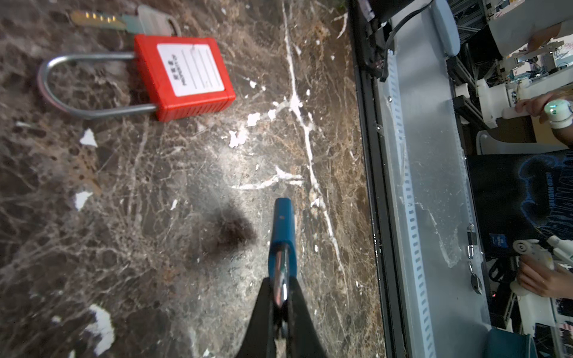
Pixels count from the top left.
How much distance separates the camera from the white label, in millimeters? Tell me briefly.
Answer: Roughly 116 mm from the viewpoint.
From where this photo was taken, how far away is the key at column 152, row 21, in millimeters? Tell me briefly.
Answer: About 125 mm from the camera.
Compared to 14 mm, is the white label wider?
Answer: yes
